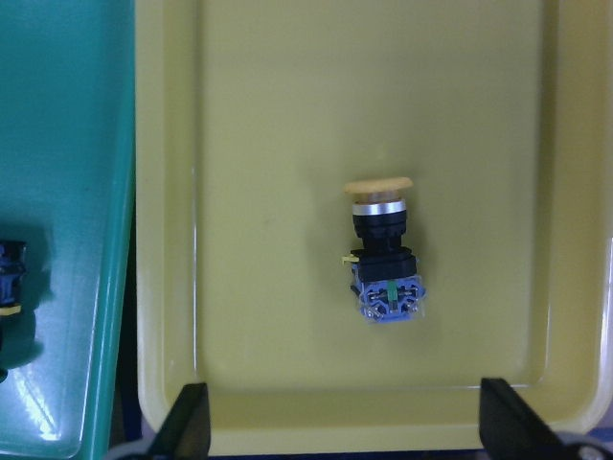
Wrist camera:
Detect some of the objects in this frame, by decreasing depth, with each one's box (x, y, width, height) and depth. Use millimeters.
yellow plastic tray: [137, 0, 476, 454]; 255 mm
teal plastic tray: [0, 0, 133, 459]; 246 mm

